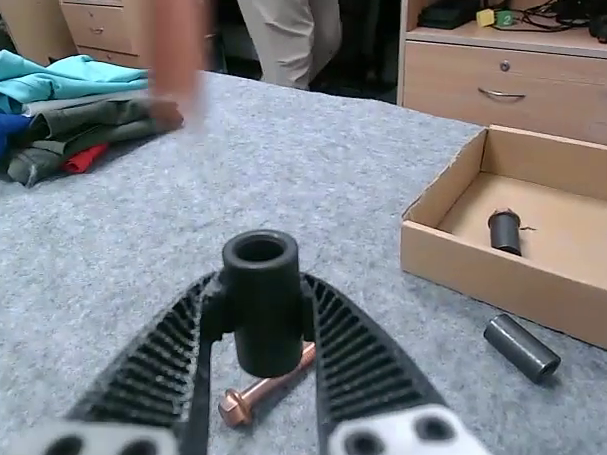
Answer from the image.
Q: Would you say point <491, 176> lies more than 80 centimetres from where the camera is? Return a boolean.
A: false
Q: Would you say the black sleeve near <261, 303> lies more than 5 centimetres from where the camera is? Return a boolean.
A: true
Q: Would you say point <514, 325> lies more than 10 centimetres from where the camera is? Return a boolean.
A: true
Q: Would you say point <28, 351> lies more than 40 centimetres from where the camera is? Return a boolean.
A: false
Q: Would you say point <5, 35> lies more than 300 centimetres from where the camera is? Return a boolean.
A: false
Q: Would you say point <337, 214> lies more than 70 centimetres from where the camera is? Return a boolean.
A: false
